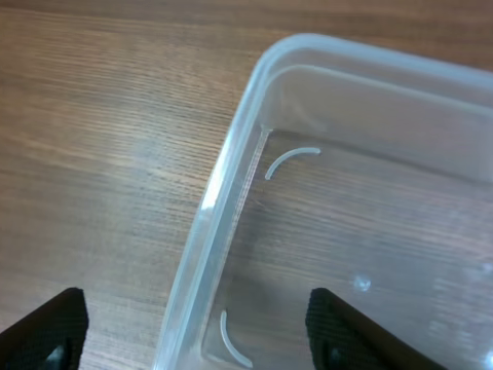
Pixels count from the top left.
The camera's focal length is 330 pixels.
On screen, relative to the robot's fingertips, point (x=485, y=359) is lower.
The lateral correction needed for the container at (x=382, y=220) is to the right.
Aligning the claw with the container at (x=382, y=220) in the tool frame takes 11.6 centimetres right and 4.0 centimetres down.
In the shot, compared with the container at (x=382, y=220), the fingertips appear lower.
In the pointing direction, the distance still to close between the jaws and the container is 10.8 centimetres.
